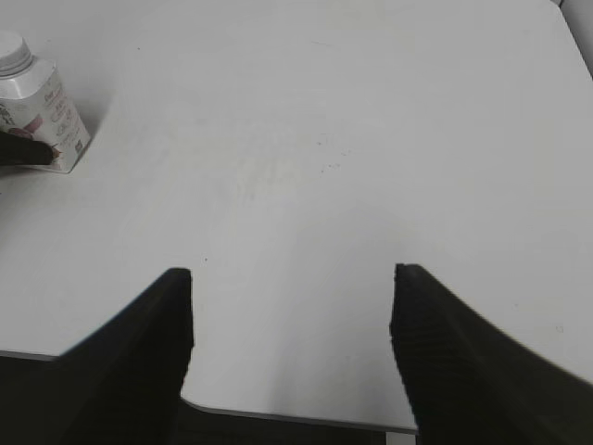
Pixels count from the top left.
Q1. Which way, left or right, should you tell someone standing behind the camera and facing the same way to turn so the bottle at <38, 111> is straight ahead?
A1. Left

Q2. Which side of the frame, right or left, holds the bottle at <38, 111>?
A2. Left

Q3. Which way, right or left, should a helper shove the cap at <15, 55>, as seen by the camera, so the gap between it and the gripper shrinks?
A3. Right

